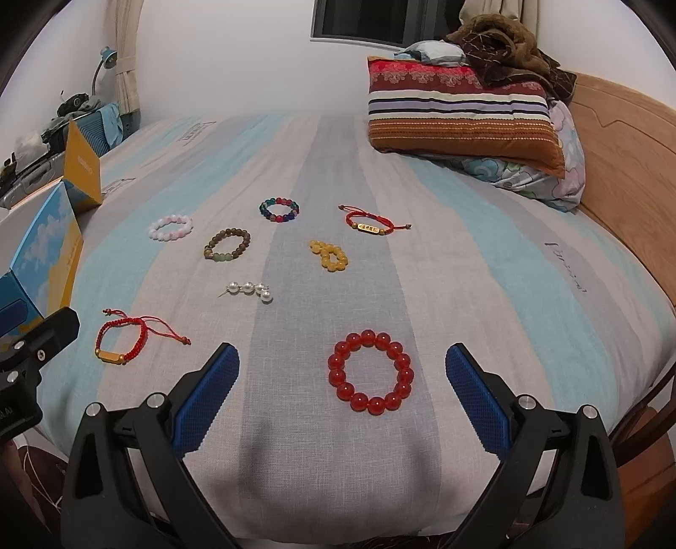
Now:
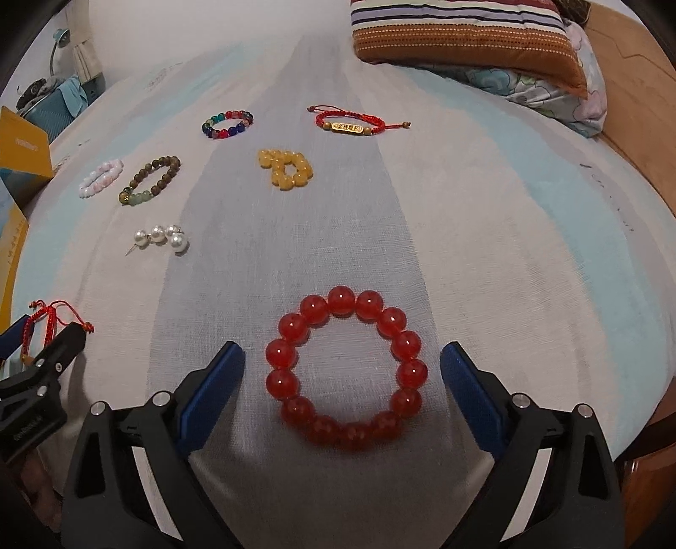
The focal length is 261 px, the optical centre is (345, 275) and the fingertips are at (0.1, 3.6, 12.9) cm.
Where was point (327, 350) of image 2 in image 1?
[360, 362]
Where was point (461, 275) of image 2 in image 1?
[434, 327]
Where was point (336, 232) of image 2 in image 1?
[363, 300]
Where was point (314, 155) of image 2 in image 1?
[347, 246]
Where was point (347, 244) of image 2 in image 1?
[370, 308]
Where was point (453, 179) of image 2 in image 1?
[437, 266]
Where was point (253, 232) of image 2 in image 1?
[313, 296]
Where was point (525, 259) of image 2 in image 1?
[479, 318]
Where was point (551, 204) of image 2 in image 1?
[507, 280]
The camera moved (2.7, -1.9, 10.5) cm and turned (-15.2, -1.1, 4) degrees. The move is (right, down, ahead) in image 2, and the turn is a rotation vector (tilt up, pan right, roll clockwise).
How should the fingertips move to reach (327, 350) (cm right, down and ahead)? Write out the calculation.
In image 1: (360, 362)
Lens distortion: too large to triangulate
Estimated depth ≈ 11.2 cm
Right of the camera = (x - centre x) · depth / focal length = (327 - 345) · 11.2 / 261 = -0.8 cm
Down from the camera = (y - centre y) · depth / focal length = (350 - 275) · 11.2 / 261 = 3.2 cm
From the fingertips = (right, down, depth) - fingertips = (-0.8, 3.2, 11.2) - (0.1, 3.6, 12.9) = (-0.9, -0.4, -1.7) cm
If I closed now, would that point be between the fingertips? yes
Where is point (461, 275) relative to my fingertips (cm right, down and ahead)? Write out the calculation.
In image 1: (434, 327)
Lens distortion: too large to triangulate
Estimated depth ≈ 13.5 cm
Right of the camera ≈ 6.5 cm
Down from the camera ≈ 0.0 cm
From the fingertips = (right, down, depth) - fingertips = (6.5, 0.0, 13.5) - (0.1, 3.6, 12.9) = (6.4, -3.6, 0.6) cm
If I closed now, would that point be between the fingertips? no
